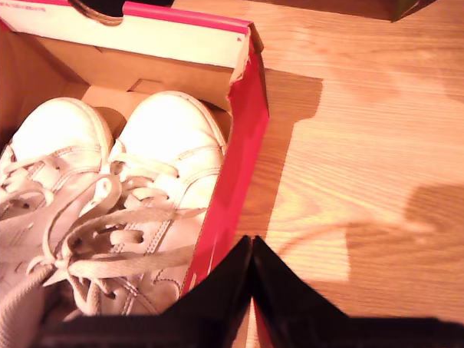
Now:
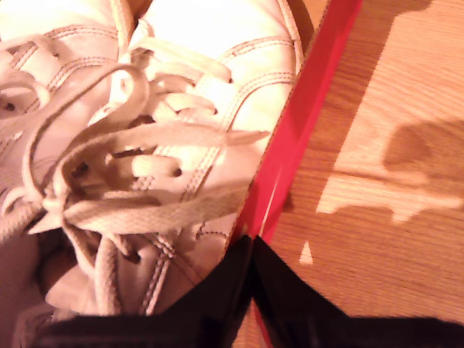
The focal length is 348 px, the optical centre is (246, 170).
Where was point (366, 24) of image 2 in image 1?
[270, 127]
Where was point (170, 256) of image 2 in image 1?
[135, 294]
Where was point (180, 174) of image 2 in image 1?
[142, 240]
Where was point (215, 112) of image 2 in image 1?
[167, 198]
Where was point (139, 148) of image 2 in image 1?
[114, 226]
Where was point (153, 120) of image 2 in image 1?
[124, 207]
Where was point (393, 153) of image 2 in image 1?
[296, 211]
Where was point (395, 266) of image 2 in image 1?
hidden
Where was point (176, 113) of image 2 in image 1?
[140, 201]
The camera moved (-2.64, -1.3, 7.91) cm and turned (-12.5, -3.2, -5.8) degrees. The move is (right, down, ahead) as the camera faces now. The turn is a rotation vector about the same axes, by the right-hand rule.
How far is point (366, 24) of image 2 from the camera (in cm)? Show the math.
Same point in image 1: (270, 127)
Lens distortion: small
With the camera's turn undone = (270, 127) rotated by (12.5, 3.2, 5.8) degrees = (300, 50)
Parallax in x = 300 - 366 = -66 px
Pixels from centre = 300 - 246 = 54 px
Depth = (focal length * move right - pixels from centre * move ahead) / parallax = (348 * (-2.64) - 54 * 7.91) / (-66) = (-918.72 - 427.14) / (-66) = -1345.86 / (-66) = 20.4 cm
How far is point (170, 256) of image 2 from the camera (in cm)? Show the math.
Same point in image 1: (135, 294)
Lens distortion: small
With the camera's turn undone = (135, 294) rotated by (12.5, 3.2, 5.8) degrees = (153, 202)
Parallax in y = 202 - 256 = -54 px
Pixels from centre = 202 - 170 = 32 px
Depth = (focal length * move down - pixels from centre * move ahead) / parallax = (348 * (-1.3) - 32 * 7.91) / (-54) = (-452.4 - 253.12) / (-54) = -705.52 / (-54) = 13.1 cm
